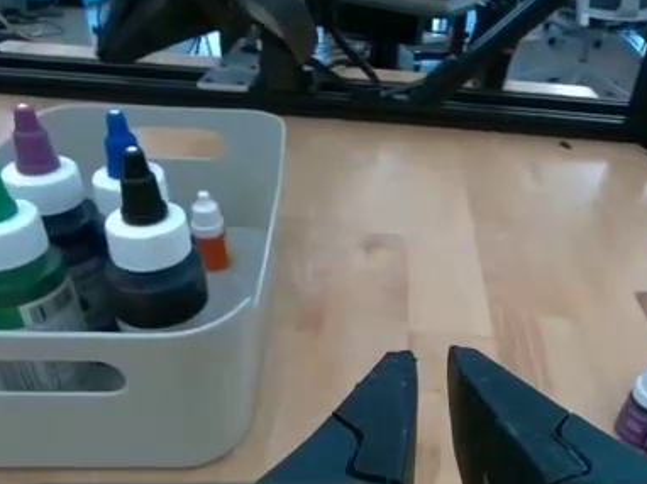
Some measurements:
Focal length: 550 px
nearest fingertip candidate the green-tipped food colouring bottle at [12, 283] vs the small orange bottle at [205, 224]: The green-tipped food colouring bottle.
